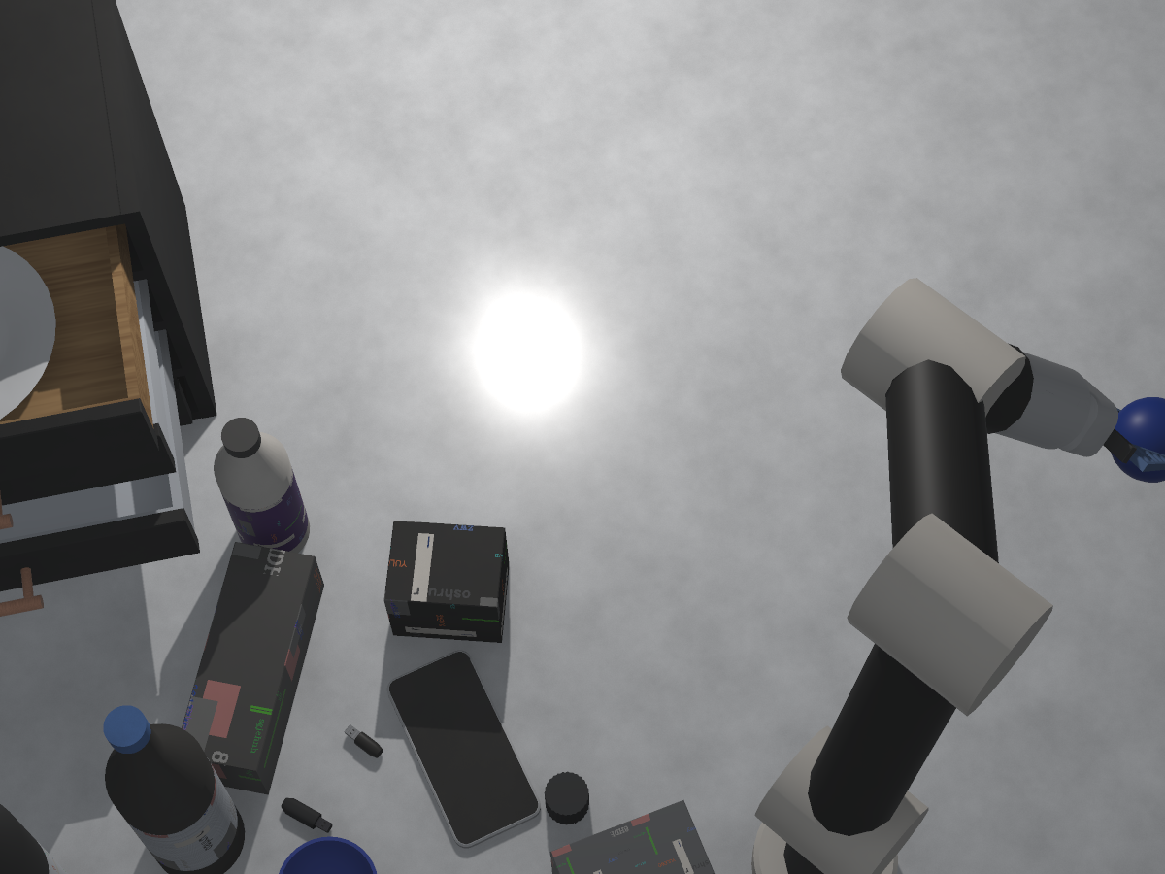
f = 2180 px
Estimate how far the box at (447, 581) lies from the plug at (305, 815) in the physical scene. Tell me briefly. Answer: Roughly 0.22 m.
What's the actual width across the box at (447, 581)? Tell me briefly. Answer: Best guess: 0.10 m.
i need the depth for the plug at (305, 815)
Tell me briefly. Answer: Close to 1.79 m.
